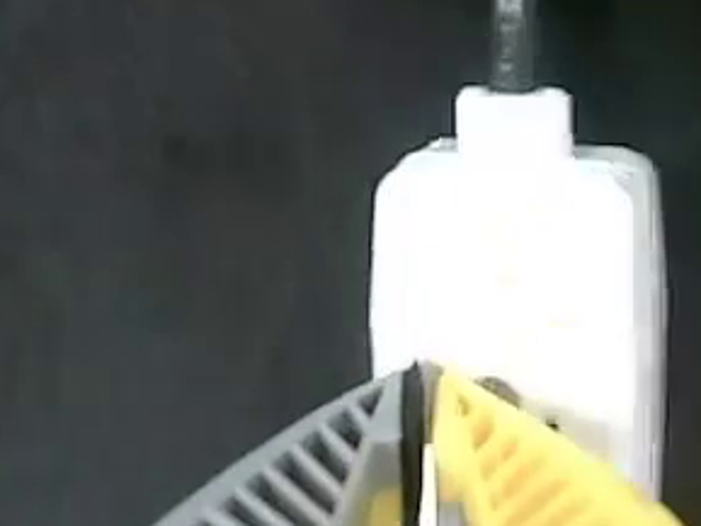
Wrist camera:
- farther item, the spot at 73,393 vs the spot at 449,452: The spot at 73,393
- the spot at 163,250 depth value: 13.9 centimeters
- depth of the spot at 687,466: 14.2 centimeters
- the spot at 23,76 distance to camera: 13.3 centimeters
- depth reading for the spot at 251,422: 14.6 centimeters
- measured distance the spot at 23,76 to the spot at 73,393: 4.1 centimeters
